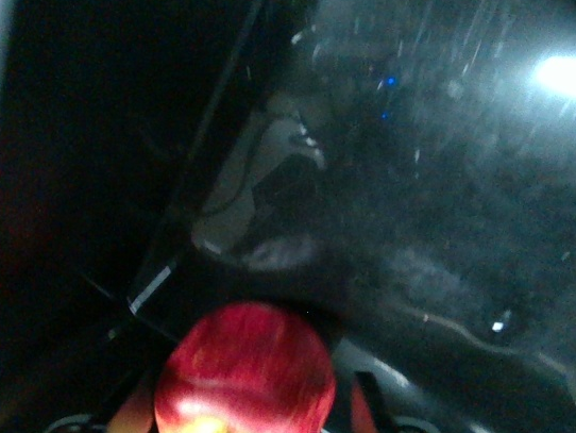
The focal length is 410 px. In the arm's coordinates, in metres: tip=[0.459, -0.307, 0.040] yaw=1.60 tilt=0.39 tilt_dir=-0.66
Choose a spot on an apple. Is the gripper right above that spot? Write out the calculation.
Apple: pixel (246, 390)
Going straight down, the gripper lands at: (250, 399)
Error right in the image ≈ 0.006 m
Error up in the image ≈ 0.024 m
Image right, in the arm's axes = (cos(yaw), sin(yaw)) = (cos(1.60), sin(1.60)) = (-0.029, 1.000)
Image up, in the arm's axes = (-sin(yaw), cos(yaw)) = (-1.000, -0.029)
Move = error right × image right + error up × image up = 0.006 × (-0.029, 1.000) + 0.024 × (-1.000, -0.029) = (-0.024, 0.005) m
Goal = tip + move = (0.459, -0.307) + (-0.024, 0.005) = (0.435, -0.302) m
Distance to move = √((-0.024)² + 0.005²) = 0.025 m
Lined up (within 0.02 m)? 0.025 ≥ 0.02, so no
